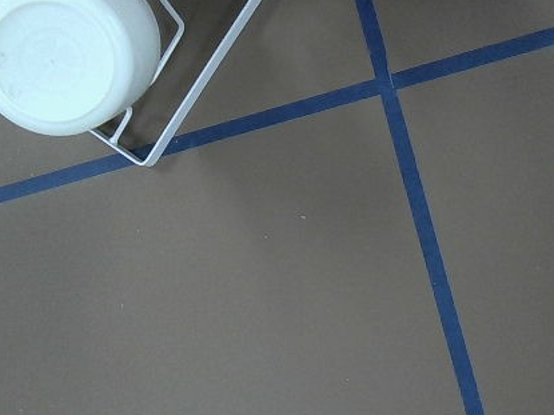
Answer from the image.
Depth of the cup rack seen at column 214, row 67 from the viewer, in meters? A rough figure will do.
The depth is 0.37m.
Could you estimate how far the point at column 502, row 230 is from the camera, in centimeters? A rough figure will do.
Somewhere near 35cm.
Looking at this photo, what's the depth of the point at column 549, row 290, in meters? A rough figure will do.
0.35m, roughly.
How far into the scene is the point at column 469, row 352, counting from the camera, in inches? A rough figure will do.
Its depth is about 14in.
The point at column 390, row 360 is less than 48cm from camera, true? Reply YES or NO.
YES
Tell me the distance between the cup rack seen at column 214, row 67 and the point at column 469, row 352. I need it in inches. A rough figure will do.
They're about 9in apart.
